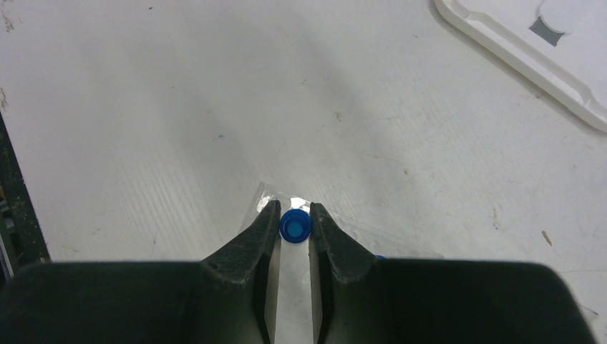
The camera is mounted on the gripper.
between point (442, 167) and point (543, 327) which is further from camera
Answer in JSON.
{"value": "point (442, 167)"}
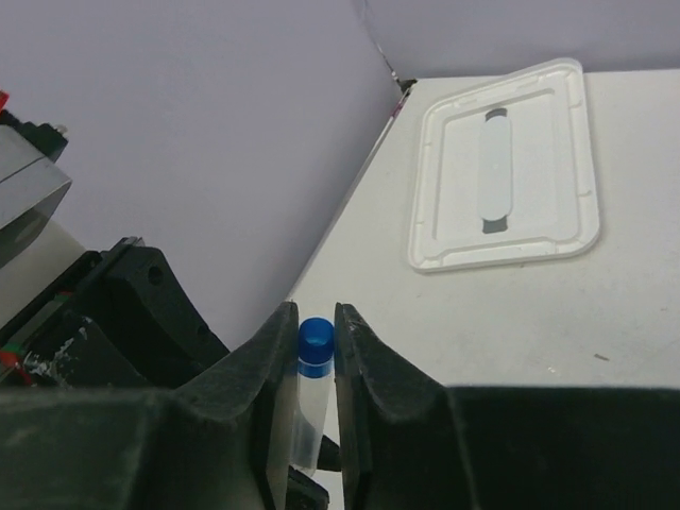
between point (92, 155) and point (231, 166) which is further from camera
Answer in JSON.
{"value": "point (231, 166)"}
